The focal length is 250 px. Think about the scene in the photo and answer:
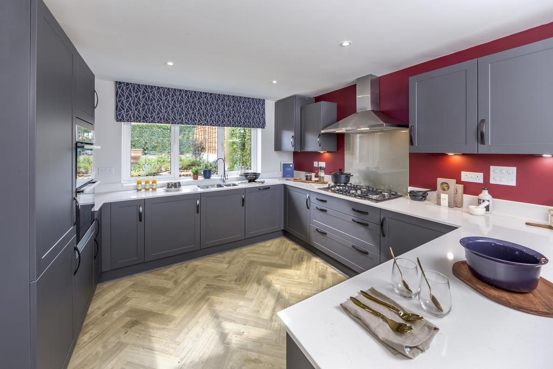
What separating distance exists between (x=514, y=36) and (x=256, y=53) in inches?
86.1

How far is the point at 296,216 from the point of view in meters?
3.81

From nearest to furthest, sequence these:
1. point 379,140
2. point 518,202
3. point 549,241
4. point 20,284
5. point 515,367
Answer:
point 515,367, point 20,284, point 549,241, point 518,202, point 379,140

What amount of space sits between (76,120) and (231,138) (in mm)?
2695

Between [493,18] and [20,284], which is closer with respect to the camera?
[20,284]

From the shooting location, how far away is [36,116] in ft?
3.65

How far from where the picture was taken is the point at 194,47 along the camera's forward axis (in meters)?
2.29

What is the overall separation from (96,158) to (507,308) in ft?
13.0

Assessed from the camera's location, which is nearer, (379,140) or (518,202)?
(518,202)

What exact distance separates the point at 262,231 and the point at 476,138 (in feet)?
9.38

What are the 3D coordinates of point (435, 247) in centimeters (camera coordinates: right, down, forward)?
(90, 36, 142)

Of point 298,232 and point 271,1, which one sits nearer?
point 271,1

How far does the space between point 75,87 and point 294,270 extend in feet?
8.88

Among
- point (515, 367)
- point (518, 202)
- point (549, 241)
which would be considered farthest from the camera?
point (518, 202)

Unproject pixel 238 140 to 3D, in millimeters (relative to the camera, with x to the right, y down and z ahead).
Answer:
(-671, -792, 4457)

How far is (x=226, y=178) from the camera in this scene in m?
4.10

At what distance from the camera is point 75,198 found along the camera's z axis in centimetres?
168

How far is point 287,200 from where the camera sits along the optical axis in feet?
13.3

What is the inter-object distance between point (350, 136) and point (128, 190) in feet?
10.5

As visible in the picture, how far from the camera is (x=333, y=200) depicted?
3.09 m

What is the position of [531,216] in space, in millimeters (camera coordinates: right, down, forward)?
(2066, 262, 2018)

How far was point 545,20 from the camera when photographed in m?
1.85

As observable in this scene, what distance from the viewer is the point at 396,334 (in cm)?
72
